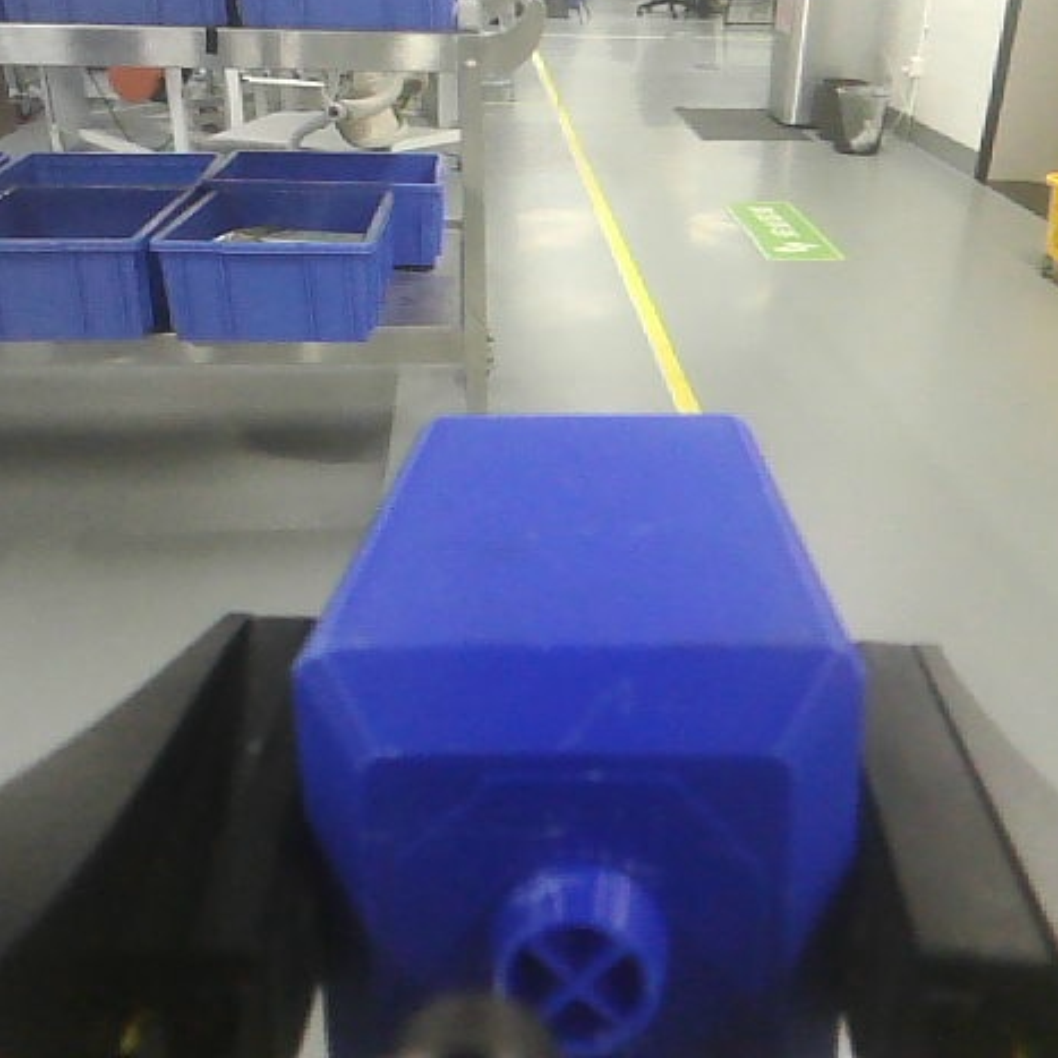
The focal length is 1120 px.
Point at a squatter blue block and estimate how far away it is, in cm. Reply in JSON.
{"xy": [583, 671], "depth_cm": 8.1}
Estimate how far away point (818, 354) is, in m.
2.918
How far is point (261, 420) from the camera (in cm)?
253.2
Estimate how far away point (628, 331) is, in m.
3.036
